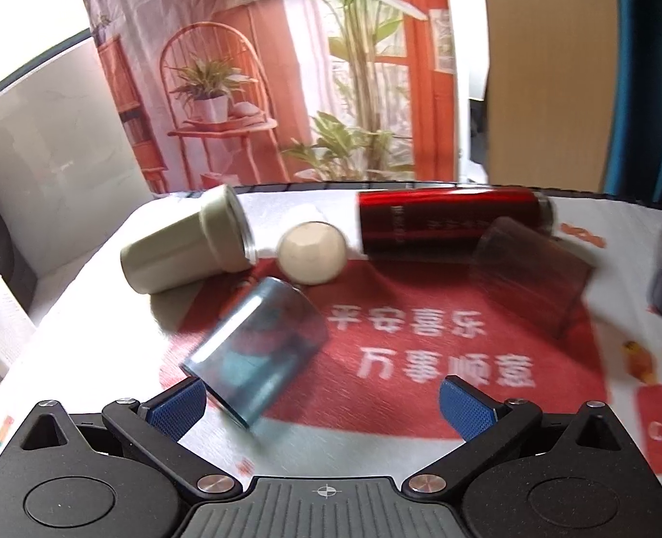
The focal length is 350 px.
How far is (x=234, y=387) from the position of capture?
0.199 meters

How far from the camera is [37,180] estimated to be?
1228 mm

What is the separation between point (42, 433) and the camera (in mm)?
63

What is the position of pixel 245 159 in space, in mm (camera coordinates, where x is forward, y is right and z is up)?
(1046, -259, 337)

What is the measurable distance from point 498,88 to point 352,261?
545 millimetres

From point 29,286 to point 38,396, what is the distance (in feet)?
5.260

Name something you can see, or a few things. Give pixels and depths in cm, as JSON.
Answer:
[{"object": "blue cup", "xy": [258, 347], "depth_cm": 21.3}]

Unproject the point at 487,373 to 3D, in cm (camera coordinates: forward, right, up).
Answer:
(23.4, 11.4, -7.4)

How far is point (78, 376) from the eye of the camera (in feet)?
0.929

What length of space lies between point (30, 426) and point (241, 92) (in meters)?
0.999

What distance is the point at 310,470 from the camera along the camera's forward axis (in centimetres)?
20.2

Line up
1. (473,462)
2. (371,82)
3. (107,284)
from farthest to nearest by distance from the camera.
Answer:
(371,82) → (107,284) → (473,462)

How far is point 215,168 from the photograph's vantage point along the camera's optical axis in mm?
1118

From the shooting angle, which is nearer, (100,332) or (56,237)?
(100,332)

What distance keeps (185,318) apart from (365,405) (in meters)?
0.194

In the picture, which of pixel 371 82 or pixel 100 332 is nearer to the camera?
pixel 100 332

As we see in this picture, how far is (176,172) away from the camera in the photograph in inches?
47.49

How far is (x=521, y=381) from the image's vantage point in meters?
0.224
